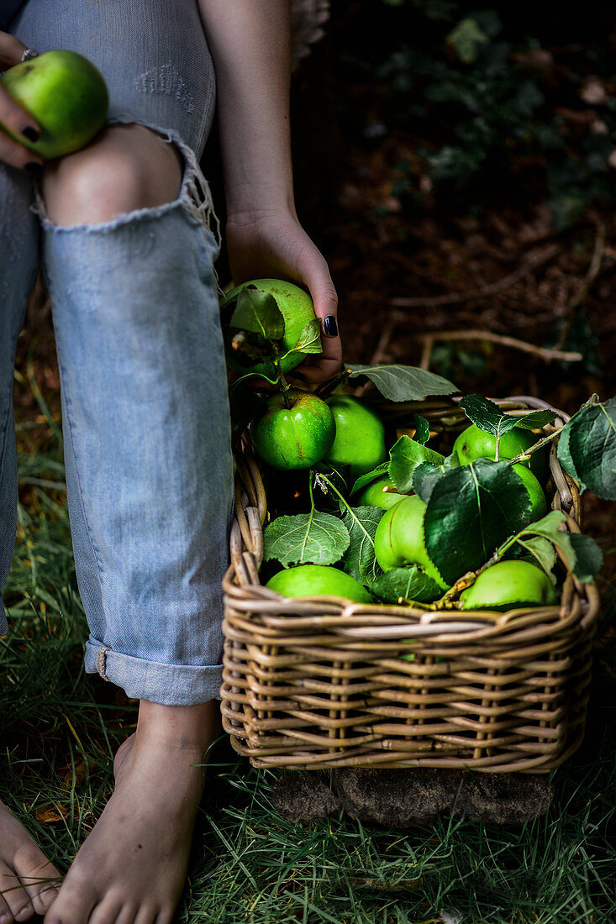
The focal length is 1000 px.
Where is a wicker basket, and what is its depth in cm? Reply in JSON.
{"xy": [382, 694], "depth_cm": 74.3}
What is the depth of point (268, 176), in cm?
96.4
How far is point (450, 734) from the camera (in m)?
0.764
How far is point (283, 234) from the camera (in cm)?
94.6
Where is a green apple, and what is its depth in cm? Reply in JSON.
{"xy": [318, 583], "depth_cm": 79.1}
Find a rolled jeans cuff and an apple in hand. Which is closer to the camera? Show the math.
Rolled jeans cuff: at (155, 677), depth ~ 81.4 cm
Apple in hand: at (291, 314), depth ~ 89.9 cm
Depths: 81.4 < 89.9
Closer: rolled jeans cuff
